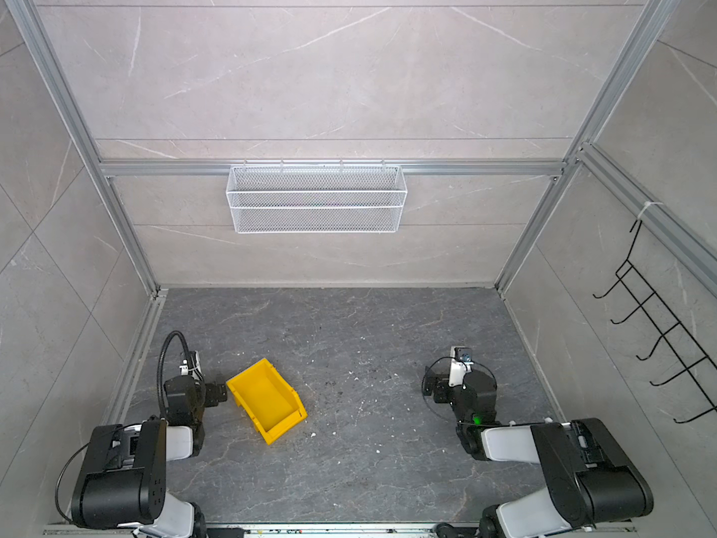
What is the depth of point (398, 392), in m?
0.98
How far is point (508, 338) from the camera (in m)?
1.11
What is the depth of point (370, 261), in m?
1.20
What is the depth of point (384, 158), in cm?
93.6
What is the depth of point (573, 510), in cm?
45.3
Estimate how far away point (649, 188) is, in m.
0.75
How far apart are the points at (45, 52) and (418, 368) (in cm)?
111.9
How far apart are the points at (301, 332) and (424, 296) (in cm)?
43.3
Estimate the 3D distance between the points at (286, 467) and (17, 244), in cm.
72.5
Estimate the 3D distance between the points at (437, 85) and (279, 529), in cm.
102.8
